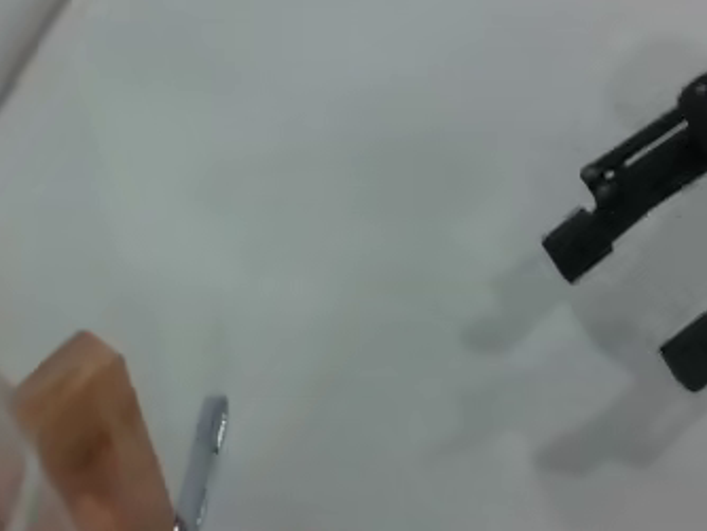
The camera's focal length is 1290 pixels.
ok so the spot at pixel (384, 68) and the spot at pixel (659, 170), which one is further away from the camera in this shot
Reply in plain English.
The more distant is the spot at pixel (384, 68).

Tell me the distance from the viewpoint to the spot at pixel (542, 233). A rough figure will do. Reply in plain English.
The depth is 48 centimeters.

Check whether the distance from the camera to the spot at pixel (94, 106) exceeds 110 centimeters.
No.

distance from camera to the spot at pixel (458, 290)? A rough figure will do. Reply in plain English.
The camera is 47 centimeters from the spot at pixel (458, 290).

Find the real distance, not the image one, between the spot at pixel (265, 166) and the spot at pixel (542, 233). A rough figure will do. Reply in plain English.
That's roughly 11 centimeters.

